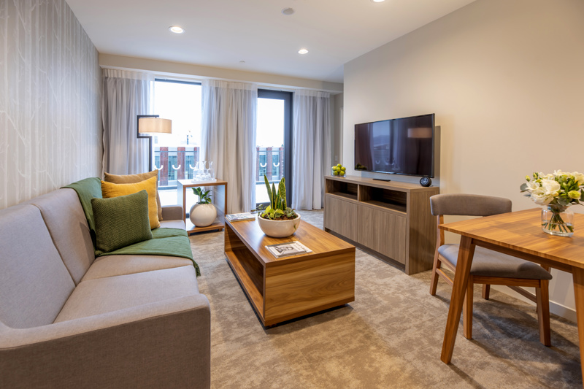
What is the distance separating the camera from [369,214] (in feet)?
10.6

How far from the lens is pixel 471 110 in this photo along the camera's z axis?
264 centimetres

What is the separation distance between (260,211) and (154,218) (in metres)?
0.97

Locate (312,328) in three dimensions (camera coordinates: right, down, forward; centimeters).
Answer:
(13, 86, 187)

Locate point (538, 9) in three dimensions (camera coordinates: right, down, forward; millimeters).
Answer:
(1820, -1365, 2148)

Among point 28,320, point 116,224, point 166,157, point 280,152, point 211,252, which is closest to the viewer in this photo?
point 28,320

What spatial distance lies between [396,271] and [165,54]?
13.2 feet

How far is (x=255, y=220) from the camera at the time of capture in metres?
2.79

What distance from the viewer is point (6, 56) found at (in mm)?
1590

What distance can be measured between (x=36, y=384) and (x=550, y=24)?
335cm

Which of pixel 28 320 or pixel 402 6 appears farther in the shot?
pixel 402 6

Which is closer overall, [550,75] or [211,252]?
[550,75]

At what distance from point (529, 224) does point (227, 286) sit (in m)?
2.11

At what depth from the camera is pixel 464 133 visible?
2711 millimetres

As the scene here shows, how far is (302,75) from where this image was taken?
5090mm

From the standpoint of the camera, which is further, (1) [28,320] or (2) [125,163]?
(2) [125,163]

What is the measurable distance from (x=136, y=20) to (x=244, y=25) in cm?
111

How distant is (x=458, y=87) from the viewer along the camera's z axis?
274cm

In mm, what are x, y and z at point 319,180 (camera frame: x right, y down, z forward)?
(542, -275, 5762)

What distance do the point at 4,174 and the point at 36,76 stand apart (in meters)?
0.80

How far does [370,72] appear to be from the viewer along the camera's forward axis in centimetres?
380

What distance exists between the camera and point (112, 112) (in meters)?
4.20

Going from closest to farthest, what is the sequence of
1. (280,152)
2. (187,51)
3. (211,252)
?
(211,252)
(187,51)
(280,152)
